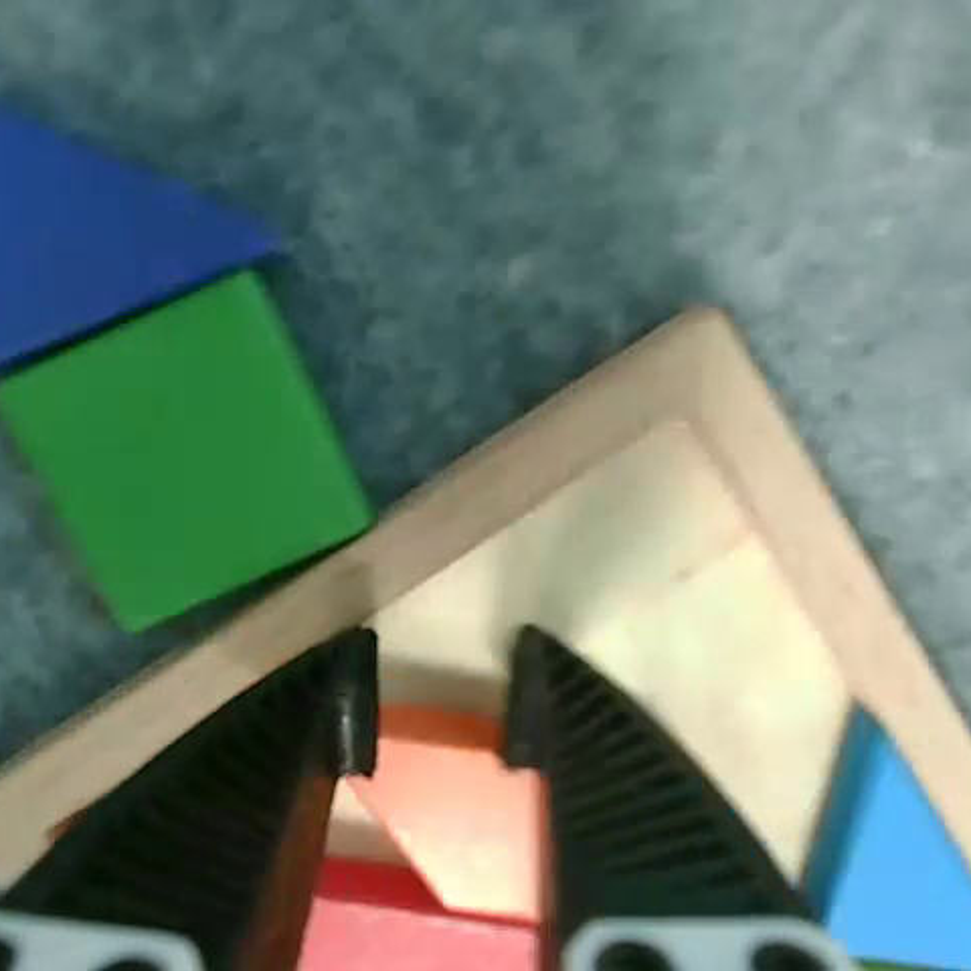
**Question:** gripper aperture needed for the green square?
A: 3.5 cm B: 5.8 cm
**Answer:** A

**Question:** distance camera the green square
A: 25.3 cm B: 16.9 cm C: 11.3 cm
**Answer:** C

